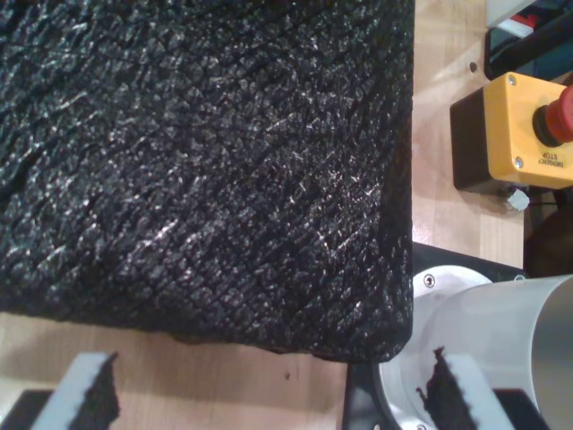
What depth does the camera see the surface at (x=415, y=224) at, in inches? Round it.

In camera coordinates, the surface at (x=415, y=224) has a depth of 15 in.

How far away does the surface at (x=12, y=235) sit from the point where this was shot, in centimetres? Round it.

The camera sees the surface at (x=12, y=235) at a depth of 20 cm.

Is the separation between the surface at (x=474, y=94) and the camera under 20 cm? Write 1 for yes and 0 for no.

0

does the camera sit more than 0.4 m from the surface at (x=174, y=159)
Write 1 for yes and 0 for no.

0

